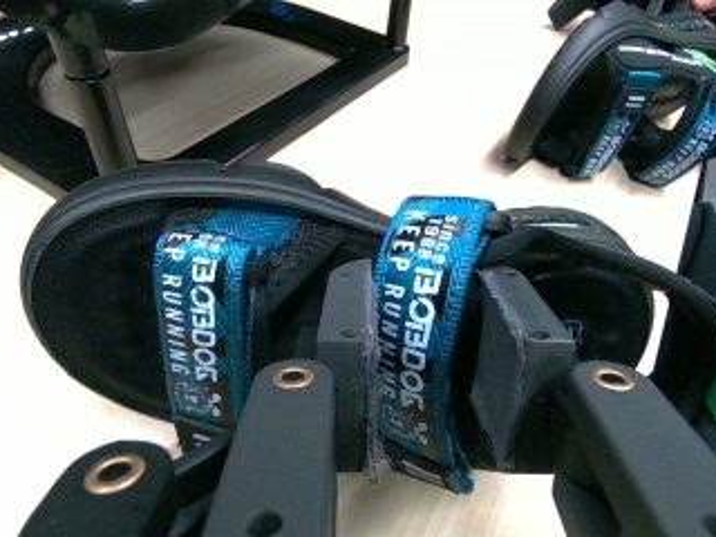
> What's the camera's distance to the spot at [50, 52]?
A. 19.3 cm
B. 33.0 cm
B
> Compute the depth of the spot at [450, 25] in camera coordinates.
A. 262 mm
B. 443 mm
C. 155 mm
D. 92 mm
B
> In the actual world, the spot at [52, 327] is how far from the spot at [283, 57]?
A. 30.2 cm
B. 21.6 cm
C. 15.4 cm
A
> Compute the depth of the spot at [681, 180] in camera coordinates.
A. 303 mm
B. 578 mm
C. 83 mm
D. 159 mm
A
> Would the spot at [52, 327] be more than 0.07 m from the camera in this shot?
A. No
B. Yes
B
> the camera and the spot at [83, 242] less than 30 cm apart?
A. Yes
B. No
A
